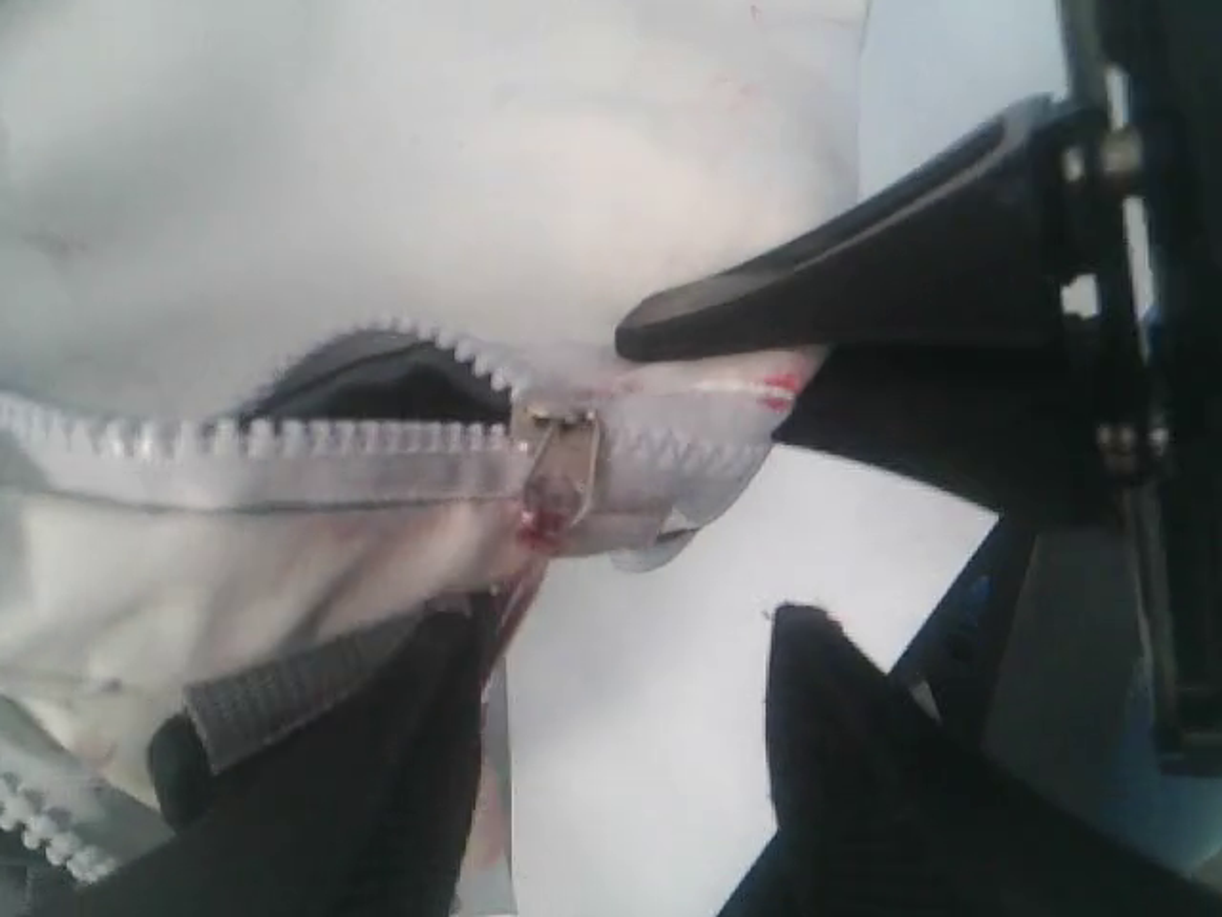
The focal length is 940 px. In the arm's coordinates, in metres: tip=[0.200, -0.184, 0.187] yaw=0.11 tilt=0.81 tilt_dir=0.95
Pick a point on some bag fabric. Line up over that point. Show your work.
Bag fabric: pixel (384, 172)
Spot straight below the gripper: (233, 636)
Offset right in the image ≈ 0.016 m
Offset up in the image ≈ 0.128 m
Image right, in the arm's axes = (cos(yaw), sin(yaw)) = (cos(0.11), sin(0.11)) = (0.994, 0.110)
Image up, in the arm's axes = (-sin(yaw), cos(yaw)) = (-0.110, 0.994)
Move = offset right × image right + offset up × image up = 0.016 × (0.994, 0.110) + 0.128 × (-0.110, 0.994) = (0.002, 0.129) m
New position = tip + move = (0.200, -0.184) + (0.002, 0.129) = (0.202, -0.055) m
Length of the move = √(0.002² + 0.129²) = 0.129 m
Lined up already (within 0.02 m)? 0.129 ≥ 0.02, so no
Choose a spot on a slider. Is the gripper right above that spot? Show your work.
Slider: pixel (558, 465)
Spot straight below the gripper: (233, 636)
Offset right in the image ≈ -0.005 m (measured parallel to the ground, though from here the point appears right of the landing spot)
Offset up in the image ≈ 0.027 m
Image right, in the arm's axes = (cos(yaw), sin(yaw)) = (cos(0.11), sin(0.11)) = (0.994, 0.110)
Image up, in the arm's axes = (-sin(yaw), cos(yaw)) = (-0.110, 0.994)
Move = offset right × image right + offset up × image up = -0.005 × (0.994, 0.110) + 0.027 × (-0.110, 0.994) = (-0.008, 0.026) m
New position = tip + move = (0.200, -0.184) + (-0.008, 0.026) = (0.192, -0.158) m
Length of the move = √((-0.008)² + 0.026²) = 0.027 m
Lined up (within 0.02 m)? 0.027 ≥ 0.02, so no
